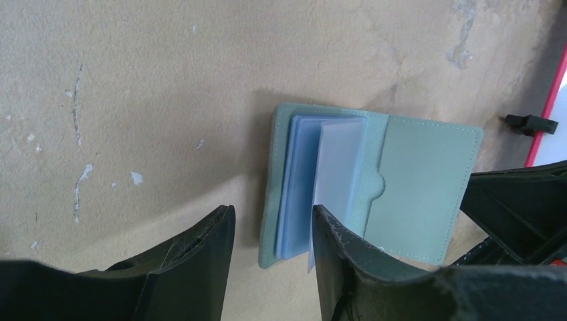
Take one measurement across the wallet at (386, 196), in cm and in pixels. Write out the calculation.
Physical size ≈ 12.6 cm
Edges: (267, 183), (459, 205)
Size in pixels = √((459 - 267)² + (205 - 183)²) = 193 px
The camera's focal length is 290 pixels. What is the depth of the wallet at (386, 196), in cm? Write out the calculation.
Depth = focal length × physical size / size in pixels = 290 × 12.6 / 193 = 18.9 cm
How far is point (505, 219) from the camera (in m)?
0.208
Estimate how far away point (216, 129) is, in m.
0.162
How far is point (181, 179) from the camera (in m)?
0.160
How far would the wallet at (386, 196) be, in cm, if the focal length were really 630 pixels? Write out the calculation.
Depth = focal length × physical size / size in pixels = 630 × 12.6 / 193 = 41.1 cm
